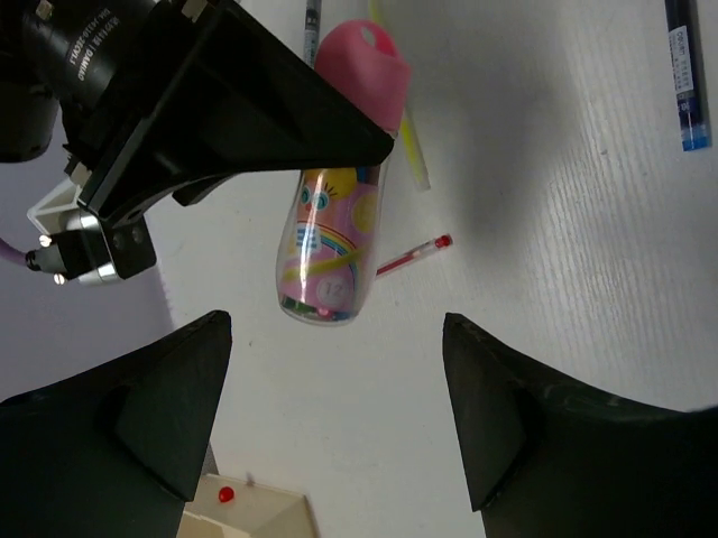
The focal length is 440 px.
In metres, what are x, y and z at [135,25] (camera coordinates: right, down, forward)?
(-0.086, -0.099, 0.173)

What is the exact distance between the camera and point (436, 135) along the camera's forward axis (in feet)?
1.01

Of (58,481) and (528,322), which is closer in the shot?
(58,481)

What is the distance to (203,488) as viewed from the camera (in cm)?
59.1

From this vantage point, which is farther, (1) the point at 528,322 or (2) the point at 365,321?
(2) the point at 365,321

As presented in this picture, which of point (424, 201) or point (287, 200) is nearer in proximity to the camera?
point (424, 201)

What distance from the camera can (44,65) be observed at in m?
0.18

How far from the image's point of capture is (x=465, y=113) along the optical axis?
0.953 feet

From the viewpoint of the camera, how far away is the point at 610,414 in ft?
0.21

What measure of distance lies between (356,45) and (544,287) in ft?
0.61

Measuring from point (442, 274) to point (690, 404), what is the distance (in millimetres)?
162

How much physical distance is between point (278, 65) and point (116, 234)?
13.0cm

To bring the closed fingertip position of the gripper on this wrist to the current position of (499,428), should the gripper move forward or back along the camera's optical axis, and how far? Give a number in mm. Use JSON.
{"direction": "back", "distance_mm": 59}

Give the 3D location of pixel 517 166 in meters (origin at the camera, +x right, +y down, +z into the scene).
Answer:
(0.104, -0.067, 0.274)

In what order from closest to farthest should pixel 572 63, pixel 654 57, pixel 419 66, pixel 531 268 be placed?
1. pixel 654 57
2. pixel 572 63
3. pixel 531 268
4. pixel 419 66

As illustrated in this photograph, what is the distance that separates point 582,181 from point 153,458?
0.831 feet

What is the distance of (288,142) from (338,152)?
0.065 feet

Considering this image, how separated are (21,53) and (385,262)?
0.835ft

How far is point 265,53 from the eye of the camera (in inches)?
6.38

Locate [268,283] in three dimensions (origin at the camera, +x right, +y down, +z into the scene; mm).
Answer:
(-86, 10, 465)

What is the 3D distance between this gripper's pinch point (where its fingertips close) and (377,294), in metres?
0.22

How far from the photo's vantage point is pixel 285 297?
0.683 feet

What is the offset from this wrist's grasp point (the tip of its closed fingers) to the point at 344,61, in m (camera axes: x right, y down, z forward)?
(0.003, -0.100, 0.022)

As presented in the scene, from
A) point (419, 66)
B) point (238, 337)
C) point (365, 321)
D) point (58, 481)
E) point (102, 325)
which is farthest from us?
point (102, 325)

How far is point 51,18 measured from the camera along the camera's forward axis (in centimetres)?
17.2

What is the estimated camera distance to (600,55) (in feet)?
0.77

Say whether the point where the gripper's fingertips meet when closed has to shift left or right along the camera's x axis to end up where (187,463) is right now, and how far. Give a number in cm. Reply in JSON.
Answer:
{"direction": "left", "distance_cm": 3.6}
